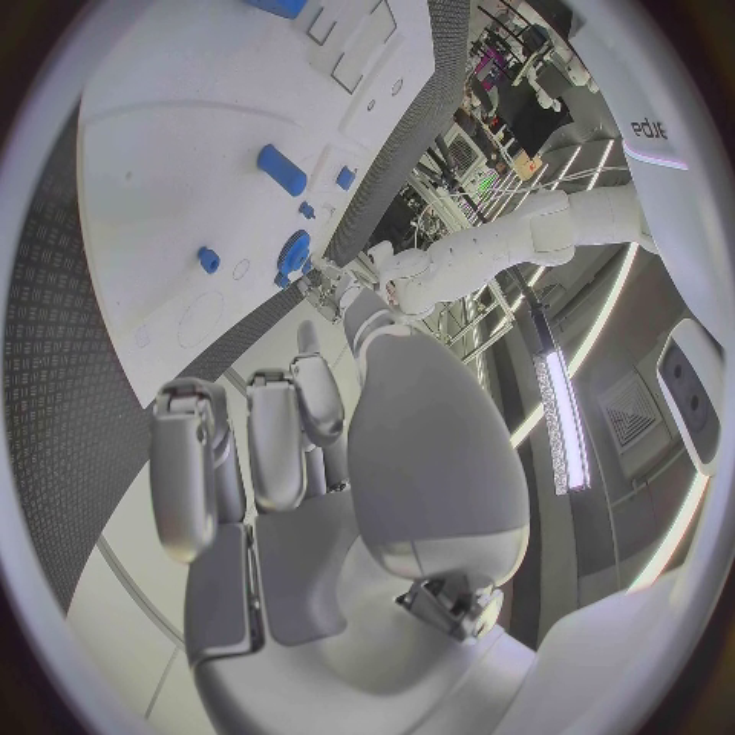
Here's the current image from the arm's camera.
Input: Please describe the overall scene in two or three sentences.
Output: A grey and white robotic hand occupies the foreground of a wide-angle view, with a white robotic arm extending behind it. To the upper left, a white board holds several blue parts, including a cylinder and a round, toothed piece. The background shows an indoor workspace with bright strip lights, metal framing and assorted equipment.
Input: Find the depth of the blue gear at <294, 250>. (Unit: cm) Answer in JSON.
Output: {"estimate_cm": 27.3}
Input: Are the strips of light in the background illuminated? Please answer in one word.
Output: Yes
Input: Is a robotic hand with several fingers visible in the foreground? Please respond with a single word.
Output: Yes
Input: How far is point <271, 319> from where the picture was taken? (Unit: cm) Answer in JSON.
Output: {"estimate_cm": 42.0}
